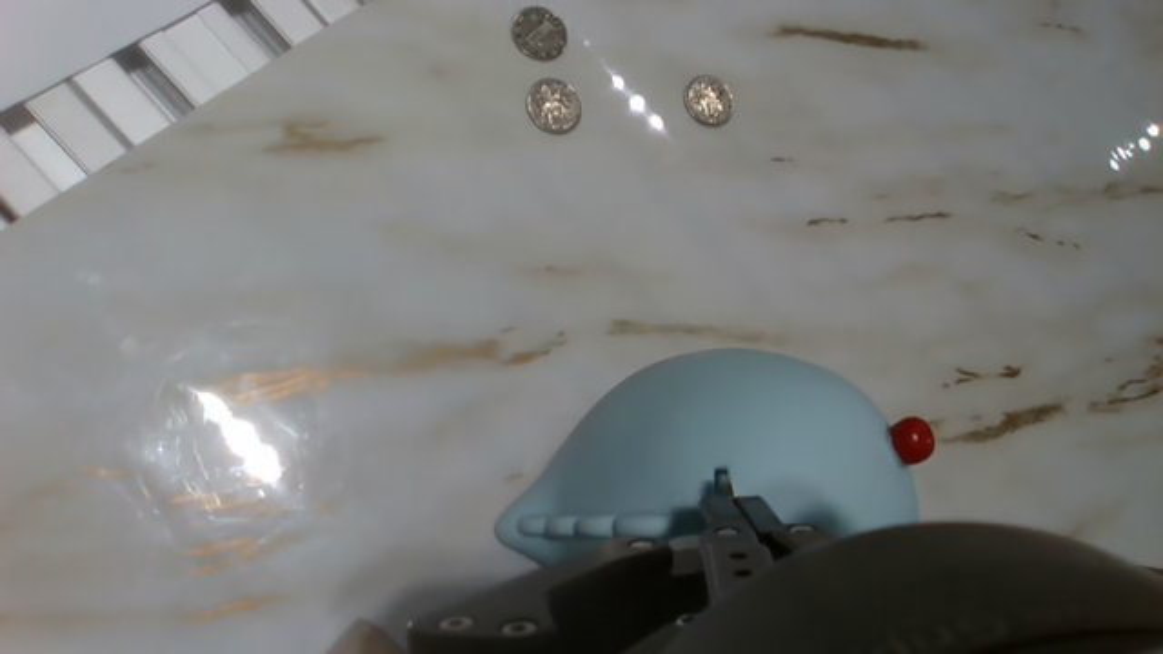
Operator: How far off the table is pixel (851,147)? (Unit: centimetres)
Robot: 0.0
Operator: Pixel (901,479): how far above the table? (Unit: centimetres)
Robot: 10.4
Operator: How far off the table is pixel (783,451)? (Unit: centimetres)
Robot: 10.5
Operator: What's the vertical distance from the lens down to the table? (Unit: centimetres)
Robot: 31.7
